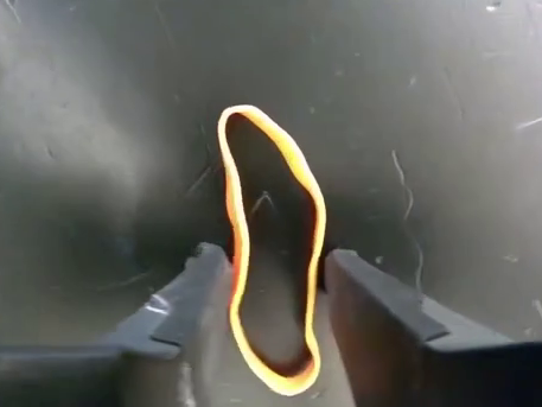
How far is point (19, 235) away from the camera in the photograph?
0.101 metres

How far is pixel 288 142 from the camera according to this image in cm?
10.0

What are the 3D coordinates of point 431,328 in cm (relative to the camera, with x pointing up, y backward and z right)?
(-2.0, -6.4, 2.6)

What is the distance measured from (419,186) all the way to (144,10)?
0.084 m

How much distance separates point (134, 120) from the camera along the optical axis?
0.099m

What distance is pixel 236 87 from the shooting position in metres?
0.099

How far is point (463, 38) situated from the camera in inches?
3.90

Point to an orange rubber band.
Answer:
[271, 264]

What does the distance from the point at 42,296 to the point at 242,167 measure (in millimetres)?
66

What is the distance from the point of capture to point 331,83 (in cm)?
10.0

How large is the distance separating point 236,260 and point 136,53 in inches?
2.31

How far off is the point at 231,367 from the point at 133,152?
0.062 m

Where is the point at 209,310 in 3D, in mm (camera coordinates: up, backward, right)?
(-21, -74, -12)

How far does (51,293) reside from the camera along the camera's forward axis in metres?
0.103

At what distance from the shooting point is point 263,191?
0.325 ft
